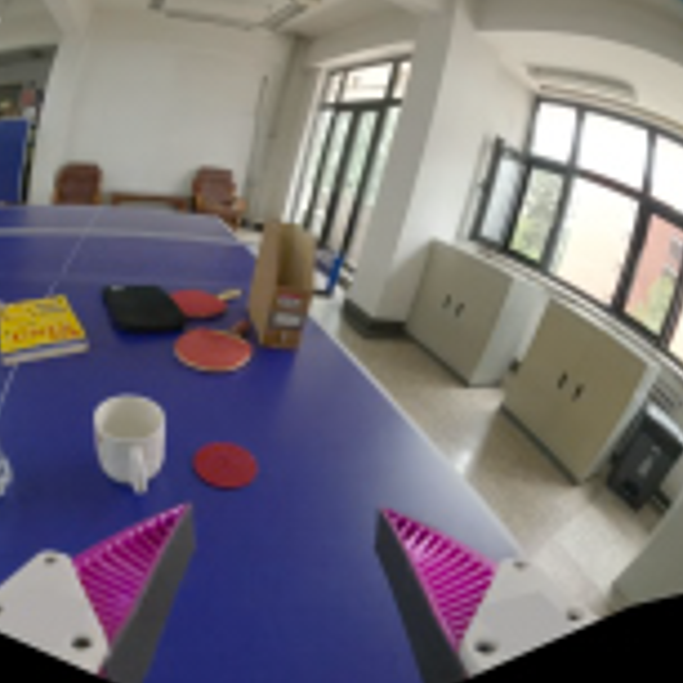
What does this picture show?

A gripper with pink ribbed fingers is held over a blue ping-pong table with a mug, paddles and other items on it, in a bright room with large windows.

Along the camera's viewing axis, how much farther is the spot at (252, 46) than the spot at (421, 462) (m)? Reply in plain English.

Close to 4.32 metres.

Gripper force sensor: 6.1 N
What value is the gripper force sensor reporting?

6.1 N

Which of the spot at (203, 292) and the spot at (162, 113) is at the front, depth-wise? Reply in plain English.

The spot at (203, 292) is nearer the lens.

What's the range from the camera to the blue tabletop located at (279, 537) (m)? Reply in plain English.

It's about 0.43 metres away.

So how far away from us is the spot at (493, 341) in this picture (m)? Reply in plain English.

I'd estimate 2.80 metres.

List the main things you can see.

Mug, red coaster, paddles, yellow book, cardboard box, table, cabinets, chairs, windows

